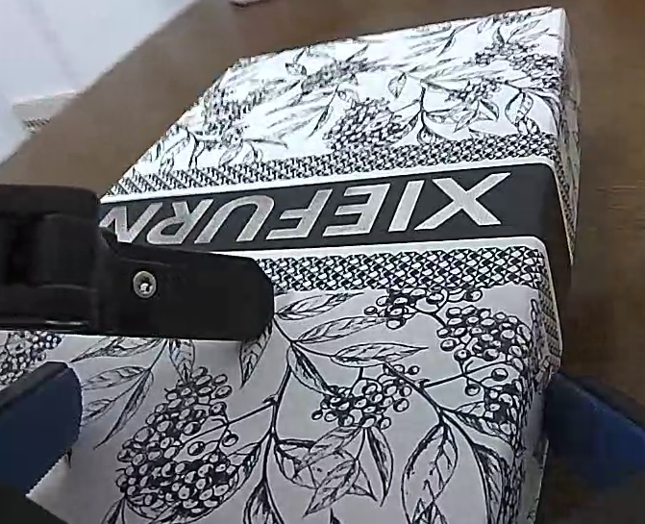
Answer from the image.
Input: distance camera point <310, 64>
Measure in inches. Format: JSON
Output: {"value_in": 11.2}
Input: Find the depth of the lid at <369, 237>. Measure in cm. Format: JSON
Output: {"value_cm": 17.2}
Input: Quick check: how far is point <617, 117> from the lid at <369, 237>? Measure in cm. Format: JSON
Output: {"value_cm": 26.0}
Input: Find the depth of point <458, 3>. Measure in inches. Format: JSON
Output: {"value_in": 22.7}
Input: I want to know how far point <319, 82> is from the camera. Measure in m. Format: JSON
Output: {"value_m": 0.263}
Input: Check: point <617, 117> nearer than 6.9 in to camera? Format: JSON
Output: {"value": false}
